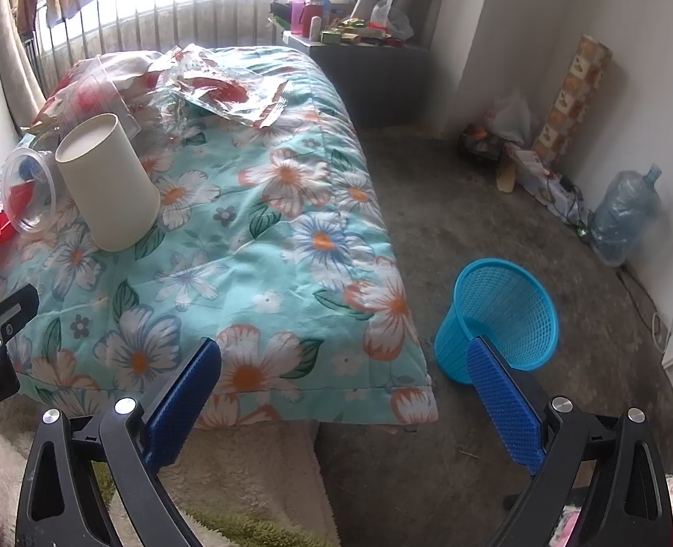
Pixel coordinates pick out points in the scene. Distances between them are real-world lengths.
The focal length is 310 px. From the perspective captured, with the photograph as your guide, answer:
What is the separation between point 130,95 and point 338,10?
142.4 centimetres

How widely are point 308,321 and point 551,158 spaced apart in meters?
1.492

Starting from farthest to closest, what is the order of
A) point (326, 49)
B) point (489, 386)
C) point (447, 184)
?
point (447, 184) → point (326, 49) → point (489, 386)

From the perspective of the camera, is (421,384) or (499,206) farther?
(499,206)

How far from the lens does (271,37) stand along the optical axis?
1.717m

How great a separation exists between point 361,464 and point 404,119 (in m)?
1.361

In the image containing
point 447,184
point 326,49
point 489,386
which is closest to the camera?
point 489,386

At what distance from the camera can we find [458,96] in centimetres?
110.1

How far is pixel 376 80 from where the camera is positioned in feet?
3.415

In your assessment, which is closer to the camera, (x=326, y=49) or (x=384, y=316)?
(x=384, y=316)

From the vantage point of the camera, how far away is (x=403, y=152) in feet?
3.795

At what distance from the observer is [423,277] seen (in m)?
0.809

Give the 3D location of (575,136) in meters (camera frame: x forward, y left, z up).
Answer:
(1.036, -1.170, 0.654)

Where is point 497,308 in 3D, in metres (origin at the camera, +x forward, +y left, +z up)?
(0.660, -0.387, -0.088)

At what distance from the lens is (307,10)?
0.840m

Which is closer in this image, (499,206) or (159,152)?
(159,152)

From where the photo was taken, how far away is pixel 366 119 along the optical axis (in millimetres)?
1189

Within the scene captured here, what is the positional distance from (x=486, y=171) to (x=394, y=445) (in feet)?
3.725

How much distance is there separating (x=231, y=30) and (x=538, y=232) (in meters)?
2.290

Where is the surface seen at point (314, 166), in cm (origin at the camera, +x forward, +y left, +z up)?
(24.6, 1.9, 8.9)

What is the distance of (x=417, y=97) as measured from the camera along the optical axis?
3.933 ft

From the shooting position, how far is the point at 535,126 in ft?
3.705

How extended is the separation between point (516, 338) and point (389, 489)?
0.443 metres
